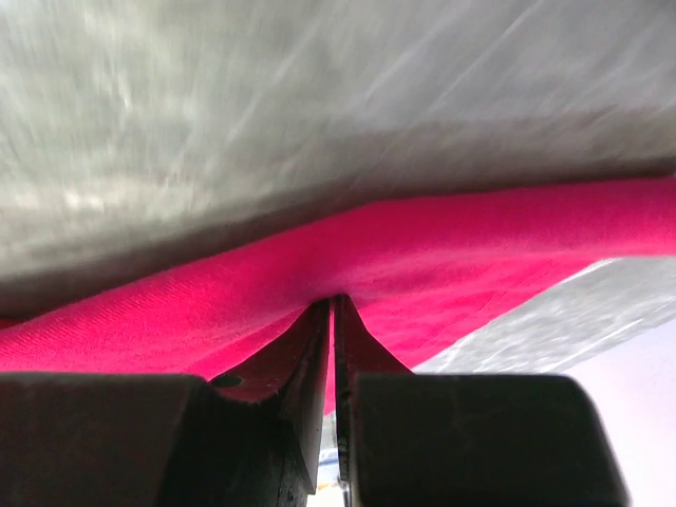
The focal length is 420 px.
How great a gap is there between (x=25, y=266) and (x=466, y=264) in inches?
4.87

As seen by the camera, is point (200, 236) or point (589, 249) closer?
point (200, 236)

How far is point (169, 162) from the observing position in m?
0.086

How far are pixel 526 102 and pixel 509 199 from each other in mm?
31

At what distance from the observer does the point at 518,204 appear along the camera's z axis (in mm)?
116

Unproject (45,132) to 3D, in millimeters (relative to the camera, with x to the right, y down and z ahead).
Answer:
(-55, -22, 75)

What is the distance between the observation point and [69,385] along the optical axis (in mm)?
34

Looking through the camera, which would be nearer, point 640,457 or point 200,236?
point 200,236

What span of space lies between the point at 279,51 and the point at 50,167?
0.051 metres

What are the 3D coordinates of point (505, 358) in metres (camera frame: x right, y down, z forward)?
(0.107, 0.072, 0.279)

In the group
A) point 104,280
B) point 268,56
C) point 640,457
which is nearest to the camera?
point 268,56

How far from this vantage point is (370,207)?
112mm

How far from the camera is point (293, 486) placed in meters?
0.080

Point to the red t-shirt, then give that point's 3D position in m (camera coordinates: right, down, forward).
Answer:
(423,255), at (0.022, 0.001, 0.118)

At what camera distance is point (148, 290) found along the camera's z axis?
11.5 cm

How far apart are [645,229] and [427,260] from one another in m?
0.069

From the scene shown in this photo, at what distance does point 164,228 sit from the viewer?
10.3 centimetres

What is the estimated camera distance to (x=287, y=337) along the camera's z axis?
102 mm
